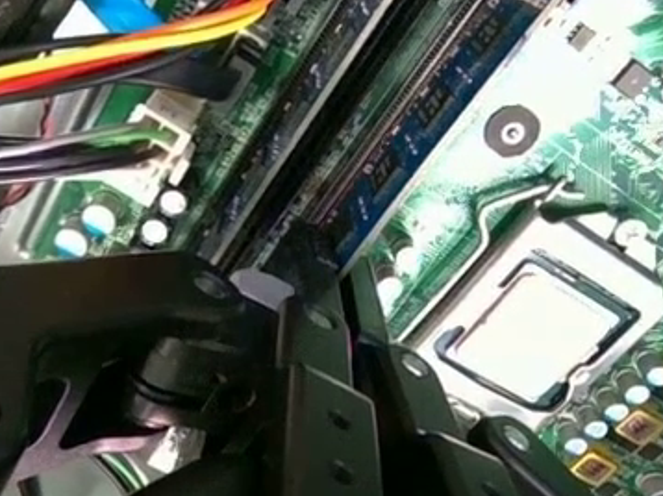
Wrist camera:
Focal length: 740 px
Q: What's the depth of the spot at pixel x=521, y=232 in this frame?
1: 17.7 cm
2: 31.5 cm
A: 1: 17.7 cm
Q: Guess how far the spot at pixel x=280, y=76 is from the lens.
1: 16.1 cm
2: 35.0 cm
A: 1: 16.1 cm
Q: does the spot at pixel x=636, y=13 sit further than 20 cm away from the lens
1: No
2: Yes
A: 1: No
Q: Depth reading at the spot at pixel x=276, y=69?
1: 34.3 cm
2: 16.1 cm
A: 2: 16.1 cm
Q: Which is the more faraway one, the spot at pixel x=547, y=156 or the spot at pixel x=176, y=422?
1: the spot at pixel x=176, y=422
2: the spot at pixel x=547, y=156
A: 2: the spot at pixel x=547, y=156
